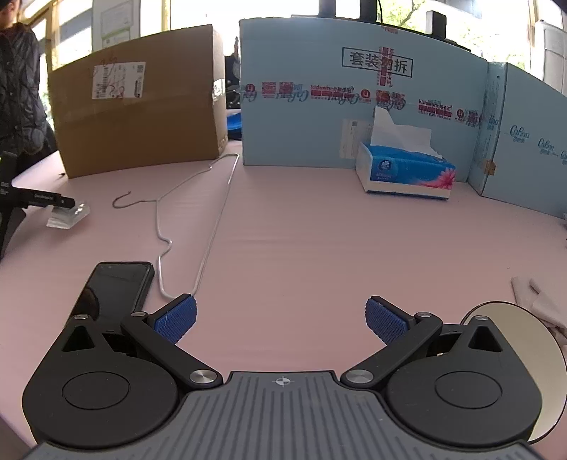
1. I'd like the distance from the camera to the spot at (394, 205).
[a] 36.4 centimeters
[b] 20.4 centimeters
a
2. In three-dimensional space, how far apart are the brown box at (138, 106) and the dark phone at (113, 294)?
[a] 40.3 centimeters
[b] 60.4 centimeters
a
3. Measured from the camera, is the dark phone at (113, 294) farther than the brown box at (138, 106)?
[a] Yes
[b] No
b
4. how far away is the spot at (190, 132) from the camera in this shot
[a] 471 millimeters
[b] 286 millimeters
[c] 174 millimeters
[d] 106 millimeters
a
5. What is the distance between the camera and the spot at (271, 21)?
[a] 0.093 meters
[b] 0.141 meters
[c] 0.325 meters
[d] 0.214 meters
c
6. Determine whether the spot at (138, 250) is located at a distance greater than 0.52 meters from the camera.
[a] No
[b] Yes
a
